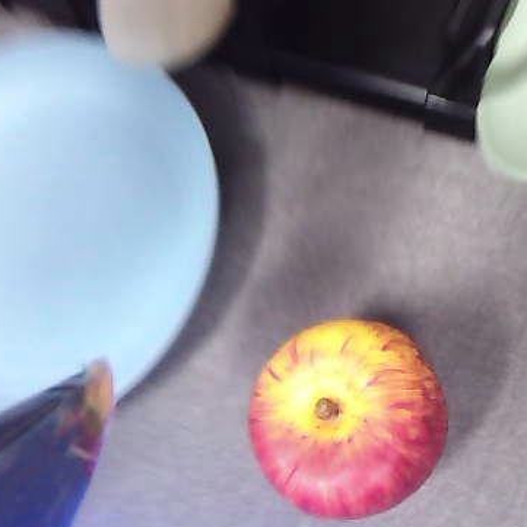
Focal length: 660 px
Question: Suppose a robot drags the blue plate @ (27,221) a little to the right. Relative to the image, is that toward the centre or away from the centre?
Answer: toward the centre

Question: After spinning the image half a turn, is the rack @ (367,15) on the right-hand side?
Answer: no

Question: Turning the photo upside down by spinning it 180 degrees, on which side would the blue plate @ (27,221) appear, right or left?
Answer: right

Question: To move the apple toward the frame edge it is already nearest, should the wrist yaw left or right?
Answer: left

